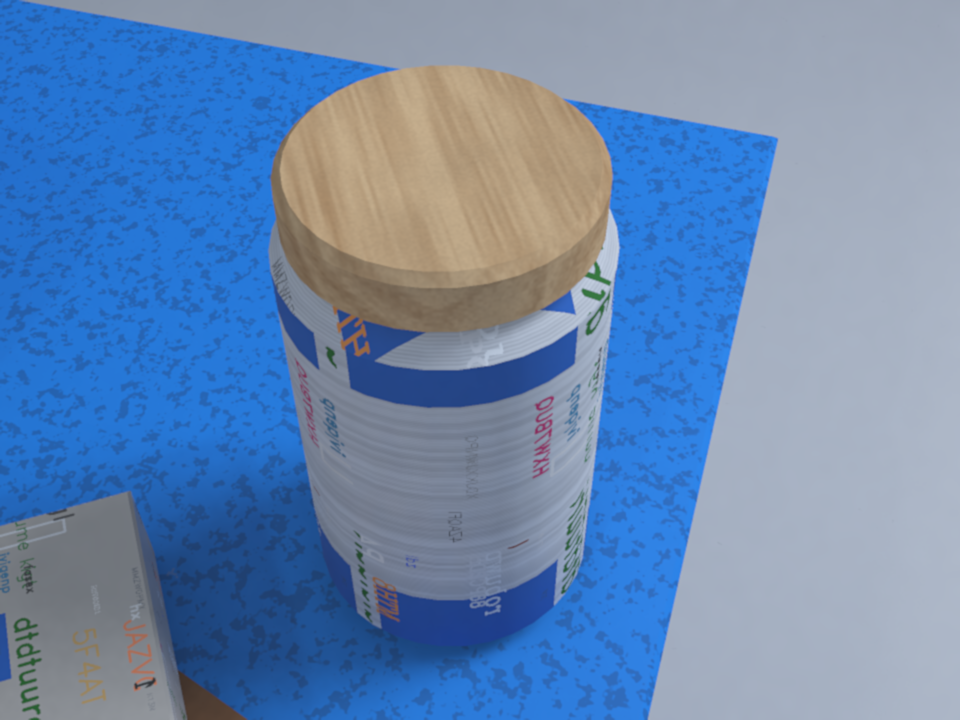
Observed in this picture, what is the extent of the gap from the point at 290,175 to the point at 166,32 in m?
0.290

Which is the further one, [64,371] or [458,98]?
[64,371]

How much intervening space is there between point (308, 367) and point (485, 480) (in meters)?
0.042

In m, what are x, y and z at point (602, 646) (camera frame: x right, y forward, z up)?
(0.031, 0.298, -0.071)

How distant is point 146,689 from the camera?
0.258m

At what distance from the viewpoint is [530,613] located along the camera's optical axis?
29.1 cm

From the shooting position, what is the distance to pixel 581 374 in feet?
0.772

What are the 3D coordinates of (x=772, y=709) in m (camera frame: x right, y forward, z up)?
(0.226, 0.924, -0.270)

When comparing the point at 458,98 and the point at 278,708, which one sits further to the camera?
the point at 278,708

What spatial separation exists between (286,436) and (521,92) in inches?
5.69

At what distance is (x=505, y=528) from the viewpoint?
25.7 cm

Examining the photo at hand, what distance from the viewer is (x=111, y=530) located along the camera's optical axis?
285 mm

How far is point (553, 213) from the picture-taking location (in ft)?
0.696

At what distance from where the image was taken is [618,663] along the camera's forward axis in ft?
0.967

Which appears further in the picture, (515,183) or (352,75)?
(352,75)

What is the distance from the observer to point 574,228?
21.0 cm

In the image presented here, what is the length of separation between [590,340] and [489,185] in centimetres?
3.7
